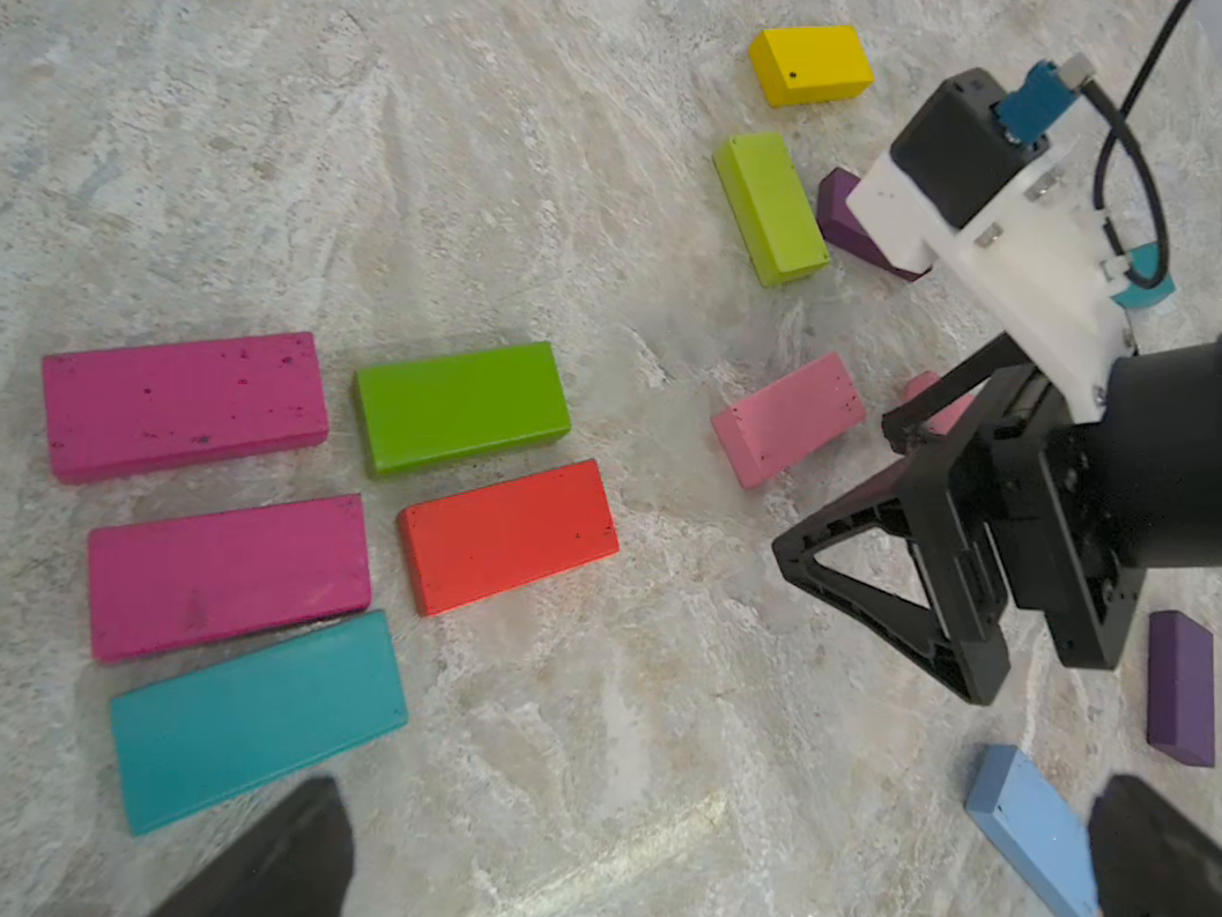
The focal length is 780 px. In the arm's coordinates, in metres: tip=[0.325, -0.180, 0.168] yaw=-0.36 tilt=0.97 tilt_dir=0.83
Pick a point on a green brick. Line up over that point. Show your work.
Green brick: at (445, 408)
Where the gripper would land: (462, 759)
Error right in the picture ≈ -0.020 m
Error up in the picture ≈ 0.090 m
Picture right, in the arm's axes = (cos(yaw), sin(yaw)) = (cos(-0.36), sin(-0.36)) = (0.936, -0.352)
Picture up, in the arm's axes = (-sin(yaw), cos(yaw)) = (0.352, 0.936)
Move = error right · picture right + error up · picture up = -0.020 · (0.936, -0.352) + 0.090 · (0.352, 0.936) = (0.013, 0.091) m
Goal = tip + move = (0.325, -0.180) + (0.013, 0.091) = (0.338, -0.089) m
Distance to move = √(0.013² + 0.091²) = 0.092 m
Already lined up (within 0.02 m)? 0.092 ≥ 0.02, so no
